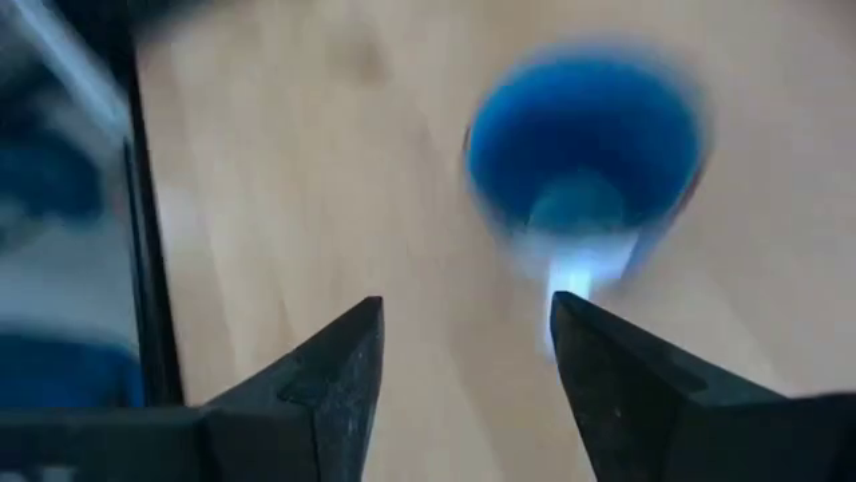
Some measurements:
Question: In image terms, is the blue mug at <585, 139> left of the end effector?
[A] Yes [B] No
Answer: B

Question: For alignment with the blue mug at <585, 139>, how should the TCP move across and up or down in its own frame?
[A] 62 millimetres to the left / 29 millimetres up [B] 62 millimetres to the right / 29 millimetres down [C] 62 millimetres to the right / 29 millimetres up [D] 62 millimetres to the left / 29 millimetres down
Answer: C

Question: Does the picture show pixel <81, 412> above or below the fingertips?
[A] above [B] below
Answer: B

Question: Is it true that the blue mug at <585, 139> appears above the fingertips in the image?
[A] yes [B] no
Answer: A

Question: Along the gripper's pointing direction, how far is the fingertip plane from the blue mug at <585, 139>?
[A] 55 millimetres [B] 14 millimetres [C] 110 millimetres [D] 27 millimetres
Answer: C

